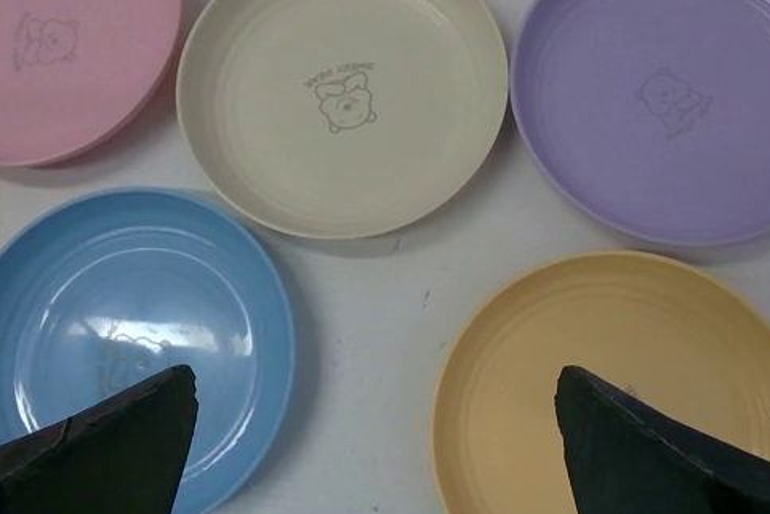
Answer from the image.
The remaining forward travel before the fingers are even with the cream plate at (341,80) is 0.277 m.
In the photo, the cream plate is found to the left of the gripper.
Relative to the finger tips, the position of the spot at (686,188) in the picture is higher.
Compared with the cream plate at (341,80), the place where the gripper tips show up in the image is lower.
